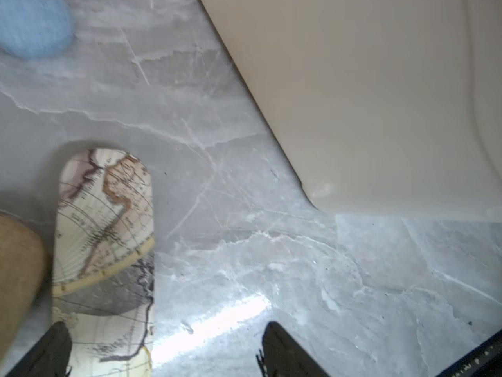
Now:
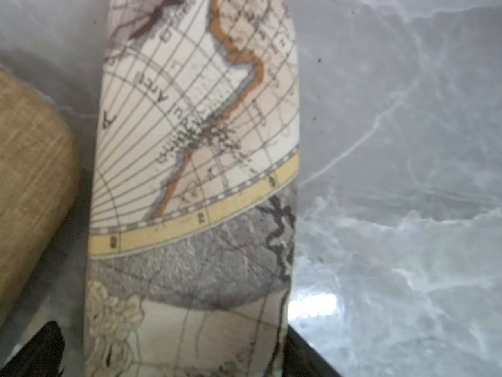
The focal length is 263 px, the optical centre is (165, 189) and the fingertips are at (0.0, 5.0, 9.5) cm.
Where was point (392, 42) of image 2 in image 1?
[198, 160]
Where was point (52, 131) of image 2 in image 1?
[32, 242]
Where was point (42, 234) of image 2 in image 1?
[31, 295]
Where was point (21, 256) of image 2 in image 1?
[22, 309]
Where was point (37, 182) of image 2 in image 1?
[28, 270]
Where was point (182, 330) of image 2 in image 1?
[96, 326]
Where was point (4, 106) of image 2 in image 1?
[6, 235]
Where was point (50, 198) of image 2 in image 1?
[35, 276]
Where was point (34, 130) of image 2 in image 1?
[23, 244]
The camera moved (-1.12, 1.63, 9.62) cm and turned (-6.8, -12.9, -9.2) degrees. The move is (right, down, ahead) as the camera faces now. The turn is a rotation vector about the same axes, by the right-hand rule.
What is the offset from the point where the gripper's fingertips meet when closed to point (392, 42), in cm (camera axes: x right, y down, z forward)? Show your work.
Same point in image 1: (198, 160)
Lens distortion: small
Corrected for the turn = (198, 160) rotated by (6.8, 12.9, 9.2) degrees = (269, 136)
Parallax in x = 269 - 392 = -123 px
Pixels from centre = 269 - 165 = 104 px
Depth = (focal length * move right - pixels from centre * move ahead) / parallax = (263 * (-1.12) - 104 * 9.62) / (-123) = (-294.56 - 1000.48) / (-123) = -1295.04 / (-123) = 10.5 cm
Right of the camera ~ 9.1 cm
Down from the camera ~ -5.4 cm
From the fingertips = (right, down, depth) - fingertips = (9.1, -5.4, 10.5) - (0.0, 5.0, 9.5) = (9.1, -10.4, 1.0) cm
Is that point where the fingertips would close? no
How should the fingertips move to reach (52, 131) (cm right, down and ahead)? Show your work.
Same point in image 1: (32, 242)
Lens distortion: small, but non-square pixels can throw off triangulation
Depth ~ 7.9 cm
Right of the camera = (x - centre x) * depth / focal length = (52 - 165) * 7.9 / 263 = -3.4 cm
Down from the camera = (y - centre y) * depth / focal length = (131 - 189) * 7.9 / 263 = -1.7 cm
From the fingertips = (right, down, depth) - fingertips = (-3.4, -1.7, 7.9) - (0.0, 5.0, 9.5) = (-3.4, -6.7, -1.6) cm
Is that point where the fingertips would close? no
